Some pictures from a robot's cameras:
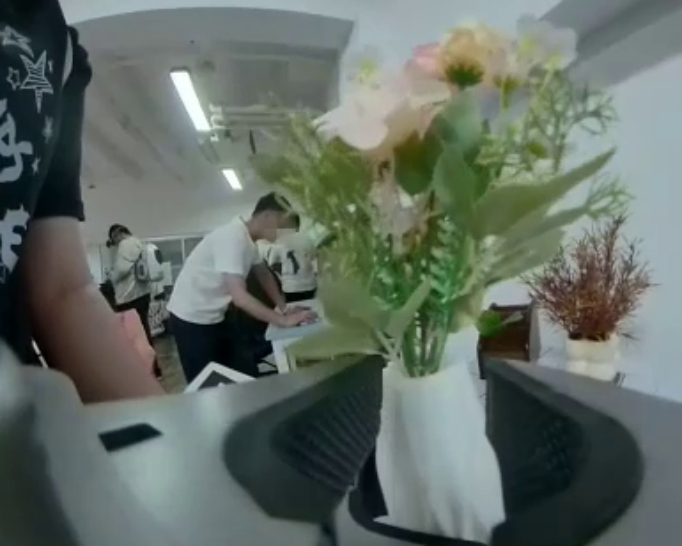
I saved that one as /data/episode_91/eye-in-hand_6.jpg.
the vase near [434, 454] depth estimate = 12.9 centimetres.
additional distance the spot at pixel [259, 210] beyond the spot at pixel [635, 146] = 125.9 centimetres.
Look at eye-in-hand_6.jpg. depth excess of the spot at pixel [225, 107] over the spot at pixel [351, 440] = 269.7 centimetres.
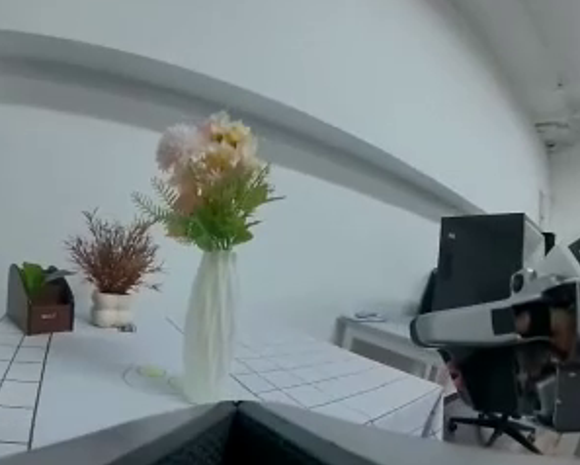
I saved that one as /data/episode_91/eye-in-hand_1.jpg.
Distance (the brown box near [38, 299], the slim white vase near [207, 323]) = 39.3 centimetres.
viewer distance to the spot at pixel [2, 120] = 59.0 centimetres.
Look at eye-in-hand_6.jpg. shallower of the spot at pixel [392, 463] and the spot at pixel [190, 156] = The spot at pixel [392, 463].
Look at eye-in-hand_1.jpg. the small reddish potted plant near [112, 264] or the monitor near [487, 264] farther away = The monitor.
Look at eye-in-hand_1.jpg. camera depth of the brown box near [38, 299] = 43.4 centimetres.
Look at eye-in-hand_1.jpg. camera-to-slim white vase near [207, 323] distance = 34.5 centimetres.
